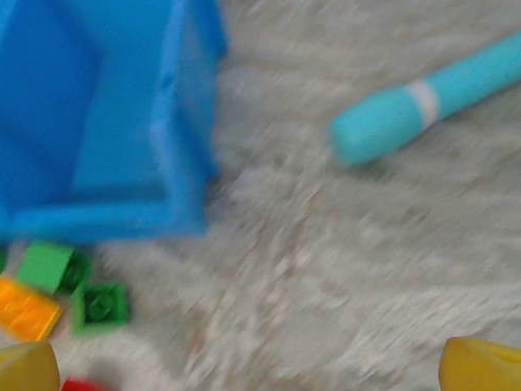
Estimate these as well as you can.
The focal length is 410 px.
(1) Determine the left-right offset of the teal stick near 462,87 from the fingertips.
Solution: 15.6 centimetres right
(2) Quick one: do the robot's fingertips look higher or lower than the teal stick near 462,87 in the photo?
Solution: lower
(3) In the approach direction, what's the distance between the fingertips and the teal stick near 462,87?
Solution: ~22.9 centimetres
